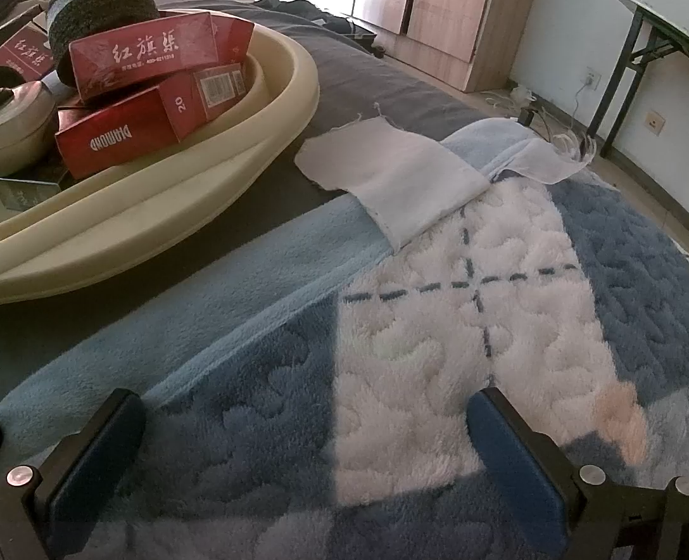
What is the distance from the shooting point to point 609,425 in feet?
0.331

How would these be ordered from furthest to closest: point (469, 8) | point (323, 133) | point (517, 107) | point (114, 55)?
point (517, 107), point (469, 8), point (323, 133), point (114, 55)

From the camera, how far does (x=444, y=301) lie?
131 millimetres

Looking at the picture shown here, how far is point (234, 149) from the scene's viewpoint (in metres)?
0.137

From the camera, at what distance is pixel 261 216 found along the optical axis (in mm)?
159

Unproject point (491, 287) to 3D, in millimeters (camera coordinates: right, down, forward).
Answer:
(54, 3, 137)

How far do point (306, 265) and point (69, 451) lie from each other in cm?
9.6

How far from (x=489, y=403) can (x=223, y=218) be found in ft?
0.404

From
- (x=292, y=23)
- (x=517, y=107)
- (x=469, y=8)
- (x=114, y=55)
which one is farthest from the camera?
(x=517, y=107)

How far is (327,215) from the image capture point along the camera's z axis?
5.97 inches

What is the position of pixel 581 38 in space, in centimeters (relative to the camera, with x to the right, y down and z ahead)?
(109.2, -105.7, 126.1)

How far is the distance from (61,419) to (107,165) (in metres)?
0.096

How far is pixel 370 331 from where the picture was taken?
122 millimetres

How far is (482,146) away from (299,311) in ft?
0.469

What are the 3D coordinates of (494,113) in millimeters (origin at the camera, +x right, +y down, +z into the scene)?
(616, -659, 1392)

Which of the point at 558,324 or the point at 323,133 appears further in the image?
the point at 323,133

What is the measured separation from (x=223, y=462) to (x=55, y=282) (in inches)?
3.26

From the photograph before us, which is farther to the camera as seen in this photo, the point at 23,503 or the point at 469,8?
the point at 469,8

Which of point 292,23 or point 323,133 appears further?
point 292,23

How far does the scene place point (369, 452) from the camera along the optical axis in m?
0.099

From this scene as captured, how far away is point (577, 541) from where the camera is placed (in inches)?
1.90

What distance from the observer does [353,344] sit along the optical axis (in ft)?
0.390

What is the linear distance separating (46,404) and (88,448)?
0.155 ft
